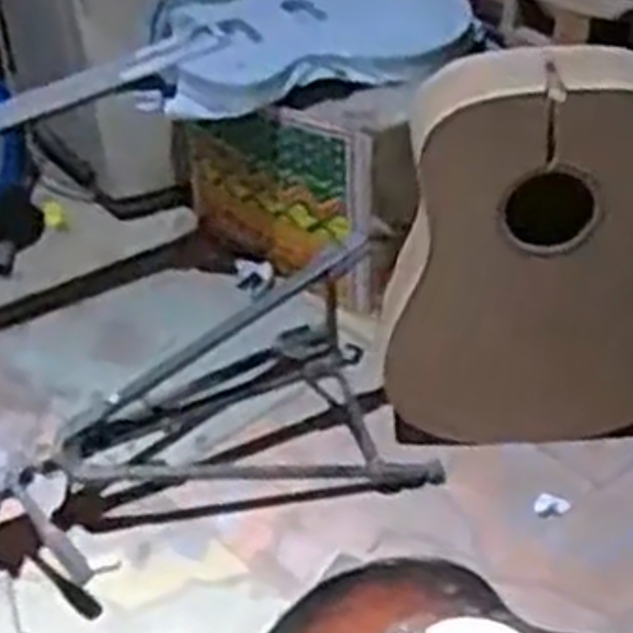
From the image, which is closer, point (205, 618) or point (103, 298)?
point (205, 618)

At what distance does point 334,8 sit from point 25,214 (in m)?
0.574

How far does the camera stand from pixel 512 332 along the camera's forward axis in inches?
58.75

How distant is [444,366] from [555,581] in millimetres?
291

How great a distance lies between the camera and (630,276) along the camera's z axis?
1.437m

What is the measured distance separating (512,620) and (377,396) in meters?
0.396

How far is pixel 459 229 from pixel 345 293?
0.315m

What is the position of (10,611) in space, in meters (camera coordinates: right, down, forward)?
(-0.347, 0.335, 1.435)

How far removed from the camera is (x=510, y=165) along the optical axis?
4.490ft

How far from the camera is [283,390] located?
1.734 meters

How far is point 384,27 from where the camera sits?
1.749 m

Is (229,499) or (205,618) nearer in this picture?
(205,618)

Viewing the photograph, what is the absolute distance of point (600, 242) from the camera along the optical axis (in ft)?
4.648

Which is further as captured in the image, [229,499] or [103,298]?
[103,298]

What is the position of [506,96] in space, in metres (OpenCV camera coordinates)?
(0.198, -0.227, 1.327)

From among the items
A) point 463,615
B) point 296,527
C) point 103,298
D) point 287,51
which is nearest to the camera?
point 463,615

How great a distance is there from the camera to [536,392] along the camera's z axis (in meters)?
1.540

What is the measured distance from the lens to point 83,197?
6.511 feet

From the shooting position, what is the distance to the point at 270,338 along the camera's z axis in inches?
66.87

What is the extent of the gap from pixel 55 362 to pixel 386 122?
0.561 meters

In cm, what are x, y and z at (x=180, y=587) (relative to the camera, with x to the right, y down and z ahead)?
(-15.8, 31.4, 145.8)

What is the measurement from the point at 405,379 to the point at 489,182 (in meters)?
0.283

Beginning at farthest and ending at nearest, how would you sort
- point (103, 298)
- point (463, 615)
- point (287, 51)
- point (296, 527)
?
point (103, 298), point (287, 51), point (296, 527), point (463, 615)
